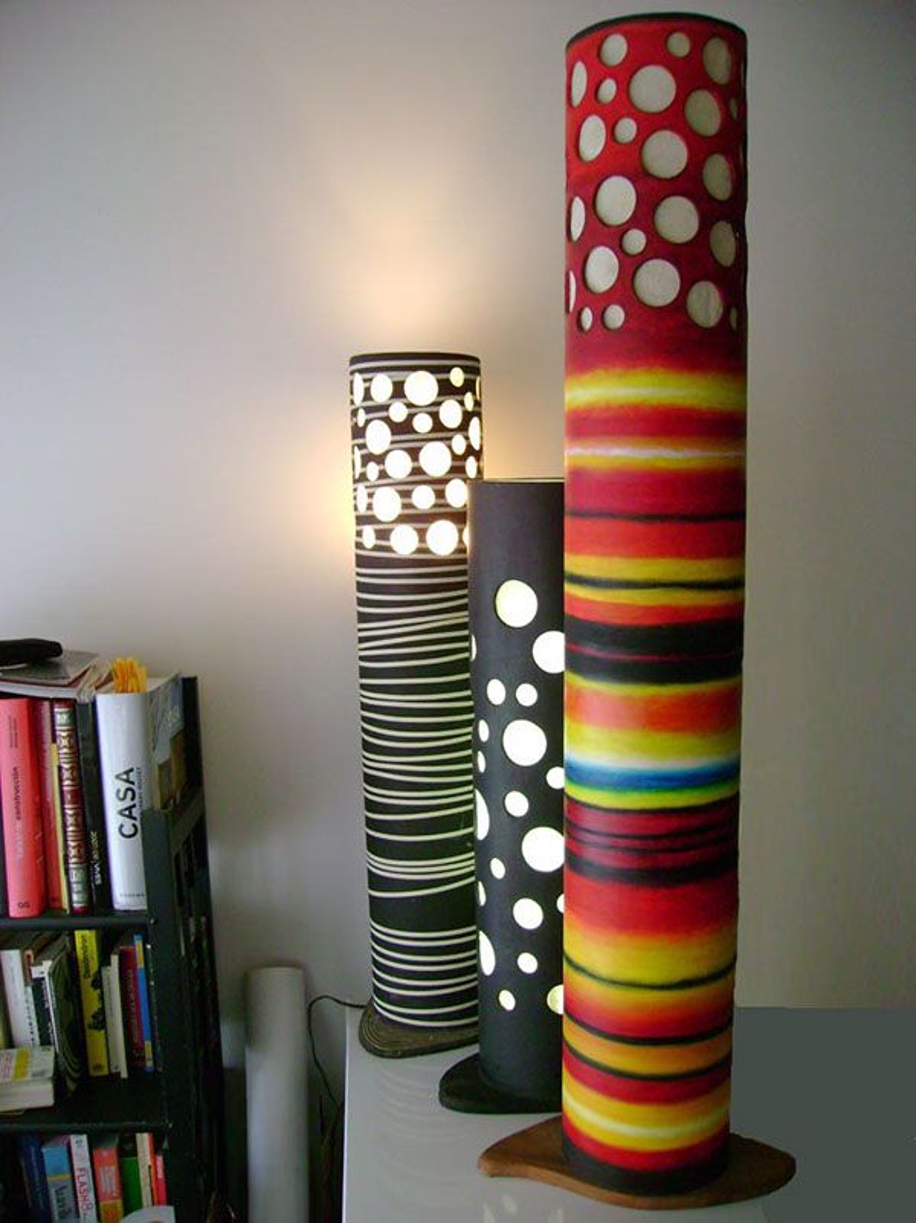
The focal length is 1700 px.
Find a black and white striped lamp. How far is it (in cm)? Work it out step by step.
Pixel: (417, 689)
Opposite edges: (411, 353), (423, 1049)
Apparent span = sqrt((423 - 411)**2 + (1049 - 353)**2) = 696 px
True span ~ 80.6 cm
Distance from the camera = focal length * true span / apparent span = 1700 * 80.6 / 696 = 196.9 cm
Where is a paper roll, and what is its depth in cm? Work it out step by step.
Pixel: (275, 1097)
Opposite edges: (275, 968), (278, 1222)
Apparent span = sqrt((278 - 275)**2 + (1222 - 968)**2) = 254 px
True span ~ 32.4 cm
Distance from the camera = focal length * true span / apparent span = 1700 * 32.4 / 254 = 216.9 cm
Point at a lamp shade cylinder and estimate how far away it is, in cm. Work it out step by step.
Pixel: (655, 600)
Opposite edges: (646, 1187), (655, 23)
Apparent span = sqrt((655 - 646)**2 + (1187 - 23)**2) = 1164 px
True span ~ 110.0 cm
Distance from the camera = focal length * true span / apparent span = 1700 * 110.0 / 1164 = 160.7 cm
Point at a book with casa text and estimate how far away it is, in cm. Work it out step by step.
Pixel: (136, 776)
Opposite edges: (121, 907), (148, 681)
Apparent span = sqrt((148 - 121)**2 + (907 - 681)**2) = 228 px
True span ~ 26.4 cm
Distance from the camera = focal length * true span / apparent span = 1700 * 26.4 / 228 = 196.8 cm
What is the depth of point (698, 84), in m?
1.557
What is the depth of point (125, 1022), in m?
2.077
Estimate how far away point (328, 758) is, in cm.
223.0
